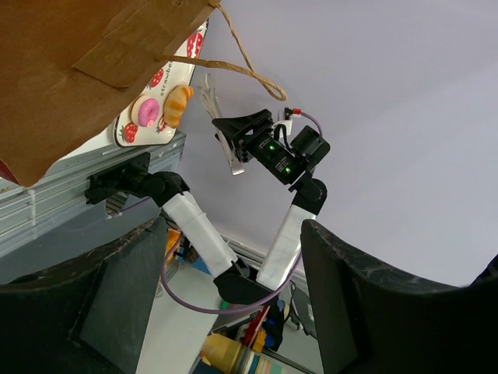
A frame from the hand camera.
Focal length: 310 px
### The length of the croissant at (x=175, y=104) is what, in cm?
About 10.3 cm, I think.

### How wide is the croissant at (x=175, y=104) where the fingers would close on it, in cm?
4.8 cm, roughly.

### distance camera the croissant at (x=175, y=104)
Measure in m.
It's about 0.749 m away.

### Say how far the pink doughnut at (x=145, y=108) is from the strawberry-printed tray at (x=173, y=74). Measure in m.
My estimate is 0.159 m.

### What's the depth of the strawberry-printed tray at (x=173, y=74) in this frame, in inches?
Looks like 29.1 in.

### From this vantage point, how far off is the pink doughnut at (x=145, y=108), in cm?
I'd estimate 63.2 cm.

